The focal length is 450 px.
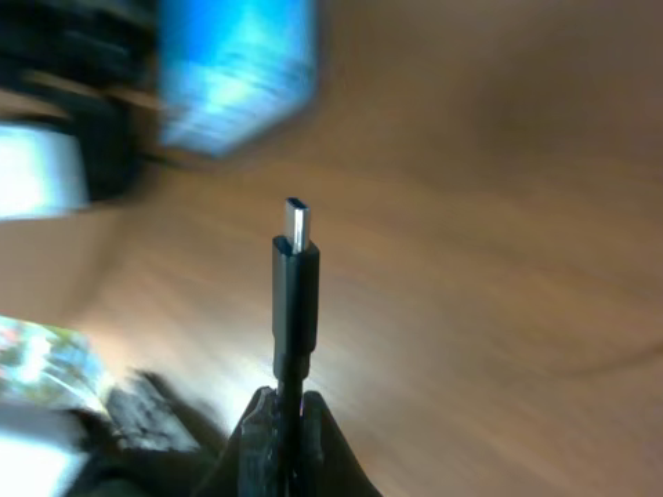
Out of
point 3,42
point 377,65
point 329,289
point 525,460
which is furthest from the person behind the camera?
point 377,65

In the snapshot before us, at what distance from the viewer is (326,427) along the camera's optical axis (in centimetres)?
7.3

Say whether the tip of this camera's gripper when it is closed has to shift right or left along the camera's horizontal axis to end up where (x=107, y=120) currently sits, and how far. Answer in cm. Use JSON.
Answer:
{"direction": "left", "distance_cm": 13.3}

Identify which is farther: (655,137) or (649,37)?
(649,37)

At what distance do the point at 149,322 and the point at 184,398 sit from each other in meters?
0.157

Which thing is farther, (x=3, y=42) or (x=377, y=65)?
(x=377, y=65)

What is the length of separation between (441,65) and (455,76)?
2.3 cm

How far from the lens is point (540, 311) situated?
0.308 m

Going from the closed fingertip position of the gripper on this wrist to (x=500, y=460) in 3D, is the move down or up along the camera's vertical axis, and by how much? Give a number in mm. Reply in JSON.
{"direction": "down", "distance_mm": 101}

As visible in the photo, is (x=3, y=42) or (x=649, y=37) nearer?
(x=3, y=42)

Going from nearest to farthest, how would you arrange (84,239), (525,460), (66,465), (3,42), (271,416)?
(271,416), (3,42), (525,460), (66,465), (84,239)

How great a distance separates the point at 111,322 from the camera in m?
0.717

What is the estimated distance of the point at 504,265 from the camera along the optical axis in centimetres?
33.3

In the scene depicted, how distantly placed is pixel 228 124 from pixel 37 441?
279 mm

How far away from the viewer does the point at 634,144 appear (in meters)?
0.305

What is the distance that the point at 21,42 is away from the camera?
241 mm

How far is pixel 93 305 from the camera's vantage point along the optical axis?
0.784 m

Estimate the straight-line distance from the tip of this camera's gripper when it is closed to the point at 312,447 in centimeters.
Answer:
2.8

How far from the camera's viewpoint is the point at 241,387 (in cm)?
46.8

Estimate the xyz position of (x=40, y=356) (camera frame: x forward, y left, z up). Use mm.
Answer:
(2282, 1565, -585)

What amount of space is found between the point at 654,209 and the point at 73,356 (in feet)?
8.920

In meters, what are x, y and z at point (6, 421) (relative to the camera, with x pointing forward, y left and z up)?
(0.290, 0.225, -0.120)

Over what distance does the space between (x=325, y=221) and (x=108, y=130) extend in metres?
0.240

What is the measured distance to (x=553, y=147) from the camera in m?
0.339

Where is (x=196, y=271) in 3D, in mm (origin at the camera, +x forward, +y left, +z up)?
(595, 183, -31)

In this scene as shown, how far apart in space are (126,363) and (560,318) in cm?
57.7

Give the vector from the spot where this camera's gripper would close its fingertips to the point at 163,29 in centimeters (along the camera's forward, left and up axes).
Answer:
(12.1, 7.6, 14.4)
